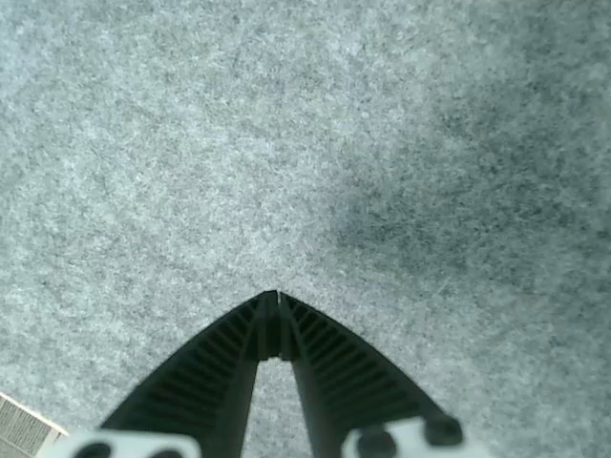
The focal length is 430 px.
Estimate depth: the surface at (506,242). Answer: 15cm, roughly.
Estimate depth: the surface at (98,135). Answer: 16cm, roughly.
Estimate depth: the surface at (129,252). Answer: 17cm, roughly.
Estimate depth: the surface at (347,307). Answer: 16cm, roughly.
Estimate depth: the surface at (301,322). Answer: 12cm, roughly.
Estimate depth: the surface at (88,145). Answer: 16cm, roughly.
